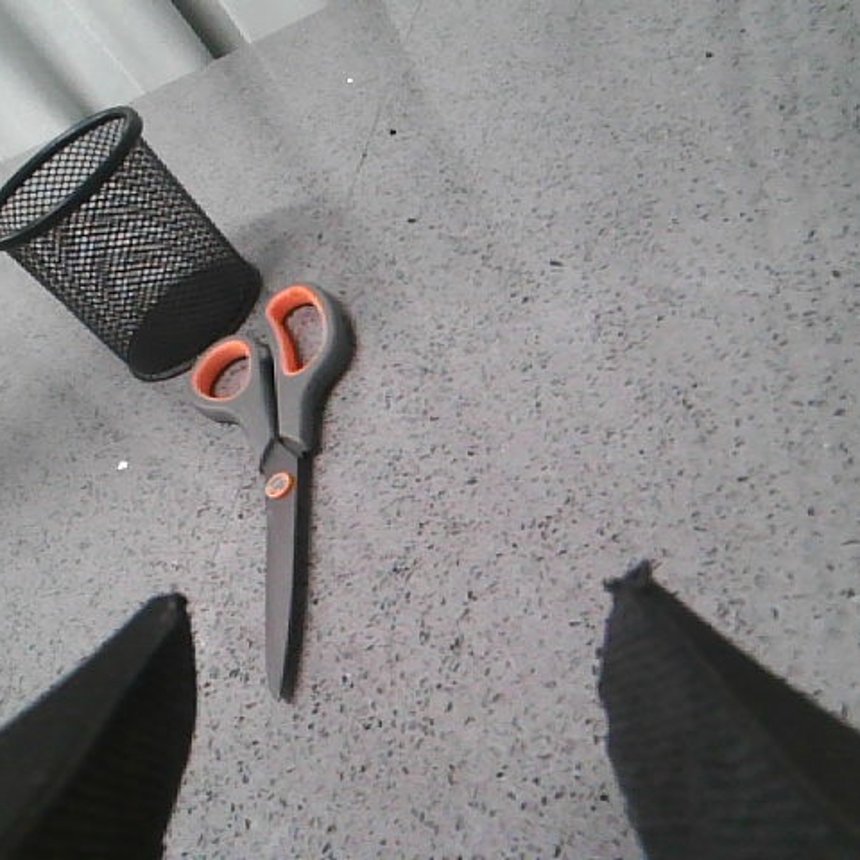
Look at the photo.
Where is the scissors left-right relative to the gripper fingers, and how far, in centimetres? left: 4.7 cm
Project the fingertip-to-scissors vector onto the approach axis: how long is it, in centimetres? 23.3 cm
